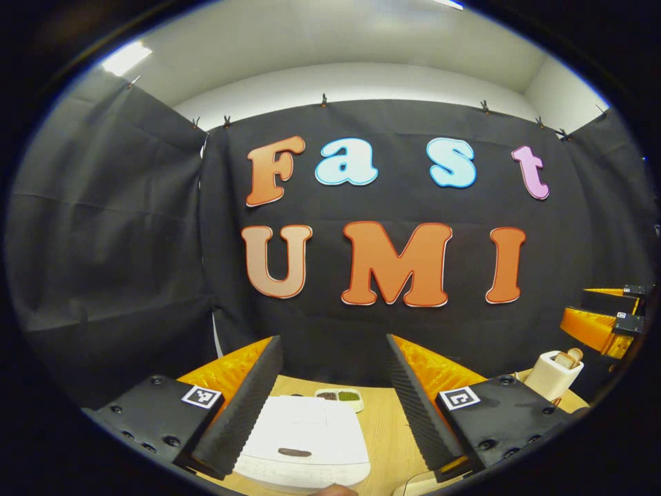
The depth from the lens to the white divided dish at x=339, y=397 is 0.588 m.
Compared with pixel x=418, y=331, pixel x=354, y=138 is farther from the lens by 0.122 m.
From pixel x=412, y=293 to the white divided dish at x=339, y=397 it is 0.476 m.
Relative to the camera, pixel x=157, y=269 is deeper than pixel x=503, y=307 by 0.097 m.
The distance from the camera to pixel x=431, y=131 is 0.672 m.
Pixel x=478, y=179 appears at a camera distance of 0.604 m.
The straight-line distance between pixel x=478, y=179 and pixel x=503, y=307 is 0.503 m.
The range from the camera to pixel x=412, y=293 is 0.648 m.
